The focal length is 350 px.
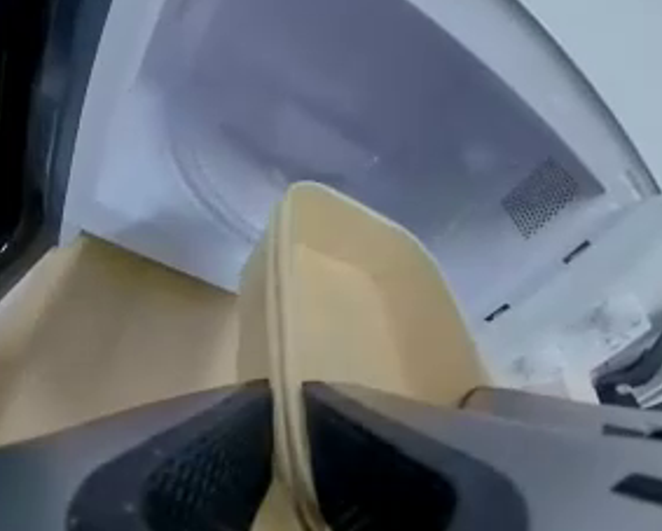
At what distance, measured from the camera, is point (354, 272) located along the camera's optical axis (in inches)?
8.12

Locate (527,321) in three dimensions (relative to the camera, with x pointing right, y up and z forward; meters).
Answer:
(0.164, -0.050, 0.285)

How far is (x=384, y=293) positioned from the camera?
210 millimetres

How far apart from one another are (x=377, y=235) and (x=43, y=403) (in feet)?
0.675

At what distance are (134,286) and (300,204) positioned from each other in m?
0.136

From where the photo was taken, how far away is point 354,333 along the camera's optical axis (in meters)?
0.184

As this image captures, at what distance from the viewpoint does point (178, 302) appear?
23.9 cm

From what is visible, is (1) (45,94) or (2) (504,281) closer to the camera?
(1) (45,94)

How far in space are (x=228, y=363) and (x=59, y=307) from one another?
4.54 inches

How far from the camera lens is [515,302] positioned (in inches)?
11.43

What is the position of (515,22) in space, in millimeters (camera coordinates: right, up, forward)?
(87, 105, 129)

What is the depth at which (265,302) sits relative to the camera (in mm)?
128

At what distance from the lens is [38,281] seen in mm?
179

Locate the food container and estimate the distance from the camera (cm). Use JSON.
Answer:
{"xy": [366, 284], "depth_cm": 20.7}

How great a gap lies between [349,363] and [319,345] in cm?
1.8

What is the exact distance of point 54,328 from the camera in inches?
6.81

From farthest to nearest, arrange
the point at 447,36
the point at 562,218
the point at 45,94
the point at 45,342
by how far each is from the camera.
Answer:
the point at 562,218 > the point at 45,342 > the point at 447,36 > the point at 45,94

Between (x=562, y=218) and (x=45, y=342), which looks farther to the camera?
(x=562, y=218)
